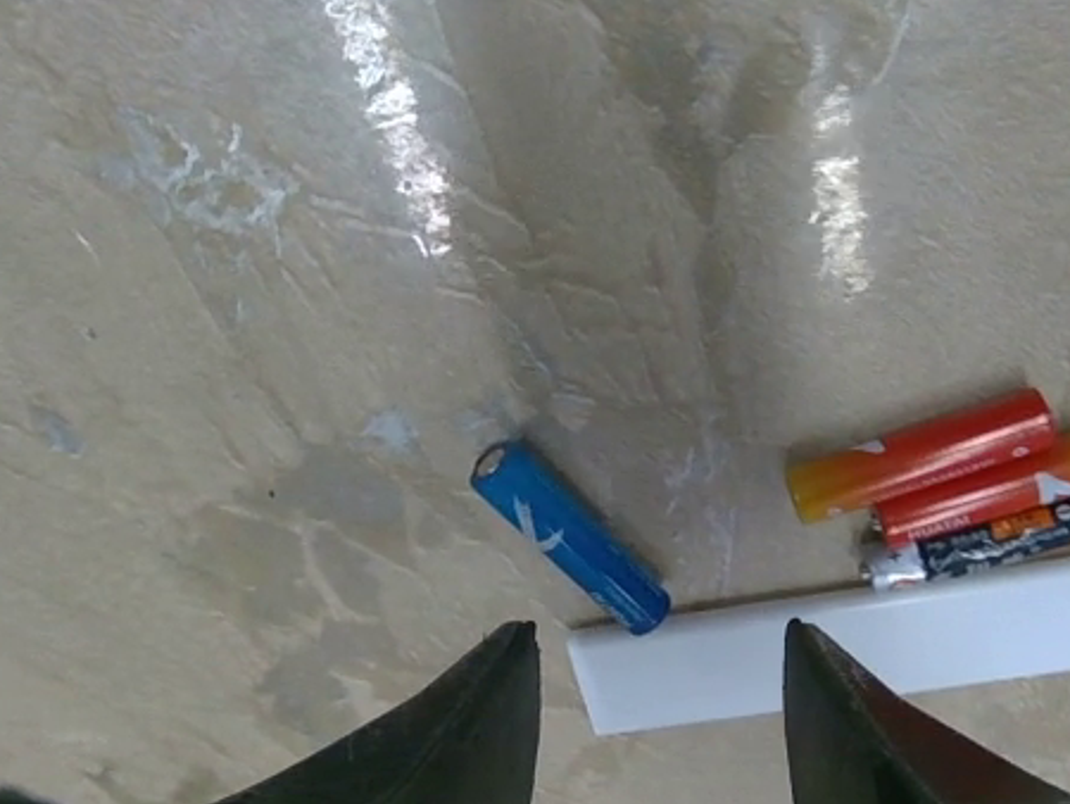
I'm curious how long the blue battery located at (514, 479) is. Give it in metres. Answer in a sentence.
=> The real-world length of the blue battery located at (514, 479) comes to approximately 0.043 m.
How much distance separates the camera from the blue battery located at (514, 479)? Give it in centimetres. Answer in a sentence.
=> The distance from the camera to the blue battery located at (514, 479) is 15.2 cm.
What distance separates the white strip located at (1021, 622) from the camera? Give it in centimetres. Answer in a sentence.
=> The distance from the camera to the white strip located at (1021, 622) is 17.9 cm.
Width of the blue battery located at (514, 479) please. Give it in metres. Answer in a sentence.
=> Edge to edge, the blue battery located at (514, 479) spans 0.011 m.
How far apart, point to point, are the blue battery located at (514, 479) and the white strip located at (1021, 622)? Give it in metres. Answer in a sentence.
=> A straight line from the blue battery located at (514, 479) to the white strip located at (1021, 622) would be 0.100 m long.
